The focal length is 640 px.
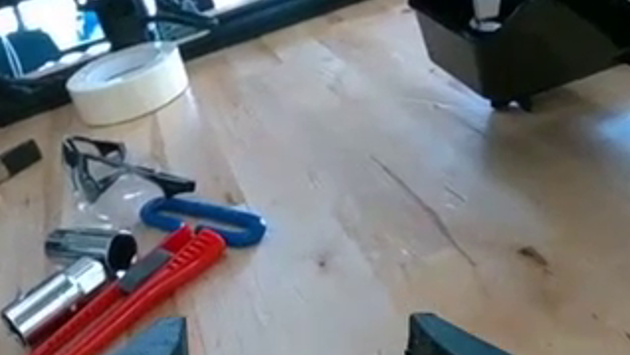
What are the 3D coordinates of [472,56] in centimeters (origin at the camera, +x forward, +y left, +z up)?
(35.1, -8.0, 6.2)

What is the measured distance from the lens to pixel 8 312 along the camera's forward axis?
325mm

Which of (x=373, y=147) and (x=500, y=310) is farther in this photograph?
(x=373, y=147)

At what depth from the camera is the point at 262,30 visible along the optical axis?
73.7 centimetres

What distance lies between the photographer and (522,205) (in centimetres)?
35.5

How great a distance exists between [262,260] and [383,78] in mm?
237

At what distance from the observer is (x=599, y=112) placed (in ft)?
1.381

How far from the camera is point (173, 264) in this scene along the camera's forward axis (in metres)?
0.352

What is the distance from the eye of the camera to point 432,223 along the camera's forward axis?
0.357 m

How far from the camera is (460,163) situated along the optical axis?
404 millimetres

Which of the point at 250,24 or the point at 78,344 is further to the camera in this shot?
the point at 250,24

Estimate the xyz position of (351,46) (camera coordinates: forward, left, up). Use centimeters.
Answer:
(62.2, -3.2, 12.1)

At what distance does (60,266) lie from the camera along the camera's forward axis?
1.317 feet

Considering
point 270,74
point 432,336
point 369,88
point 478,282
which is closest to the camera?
point 432,336

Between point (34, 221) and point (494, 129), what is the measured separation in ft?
1.097

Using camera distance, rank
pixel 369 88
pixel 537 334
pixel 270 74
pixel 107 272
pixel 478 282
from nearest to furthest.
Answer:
pixel 537 334 → pixel 478 282 → pixel 107 272 → pixel 369 88 → pixel 270 74

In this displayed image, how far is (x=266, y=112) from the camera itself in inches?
21.22

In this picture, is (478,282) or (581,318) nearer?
(581,318)

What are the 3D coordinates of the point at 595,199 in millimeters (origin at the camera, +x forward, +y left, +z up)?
(345, -142, -12)

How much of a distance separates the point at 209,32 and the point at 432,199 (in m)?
0.433

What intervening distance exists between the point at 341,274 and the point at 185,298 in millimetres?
87

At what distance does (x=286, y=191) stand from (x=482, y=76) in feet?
0.458

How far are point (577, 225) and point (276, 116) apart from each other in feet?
0.873
